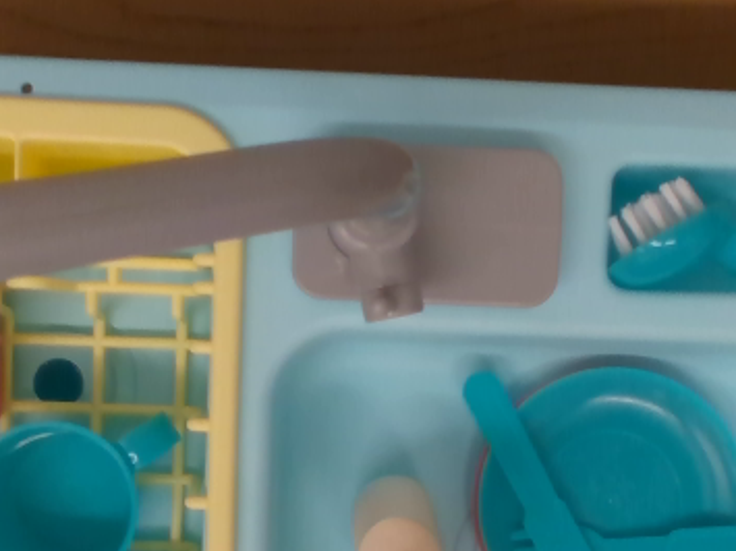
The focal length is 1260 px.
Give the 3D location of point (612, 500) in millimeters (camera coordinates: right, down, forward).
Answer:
(91, 83, 465)

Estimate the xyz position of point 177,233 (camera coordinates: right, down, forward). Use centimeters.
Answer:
(-3.6, -0.8, 24.0)

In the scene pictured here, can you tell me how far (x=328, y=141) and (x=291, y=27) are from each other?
0.885 ft

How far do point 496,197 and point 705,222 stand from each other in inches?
2.63

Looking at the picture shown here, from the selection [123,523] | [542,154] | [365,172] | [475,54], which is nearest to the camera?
[365,172]

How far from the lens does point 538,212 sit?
401 mm

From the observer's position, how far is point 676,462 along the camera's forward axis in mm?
465

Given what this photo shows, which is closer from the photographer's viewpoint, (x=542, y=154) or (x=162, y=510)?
(x=542, y=154)

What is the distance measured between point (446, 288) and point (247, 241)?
6.6cm

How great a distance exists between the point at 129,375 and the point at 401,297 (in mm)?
149

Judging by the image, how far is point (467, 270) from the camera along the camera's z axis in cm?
39.9

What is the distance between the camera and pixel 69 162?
0.430 m

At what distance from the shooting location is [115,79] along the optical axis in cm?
41.9

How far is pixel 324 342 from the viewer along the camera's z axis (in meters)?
0.433

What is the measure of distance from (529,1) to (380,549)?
0.245 m

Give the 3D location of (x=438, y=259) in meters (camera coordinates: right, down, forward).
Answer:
(0.022, -0.005, 0.398)

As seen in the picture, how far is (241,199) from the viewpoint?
0.804 ft

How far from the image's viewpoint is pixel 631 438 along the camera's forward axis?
467mm

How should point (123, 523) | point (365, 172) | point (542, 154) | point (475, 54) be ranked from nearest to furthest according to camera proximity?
point (365, 172)
point (542, 154)
point (123, 523)
point (475, 54)

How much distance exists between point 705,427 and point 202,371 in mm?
186

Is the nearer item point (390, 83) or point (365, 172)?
point (365, 172)

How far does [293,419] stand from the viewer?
1.511 feet
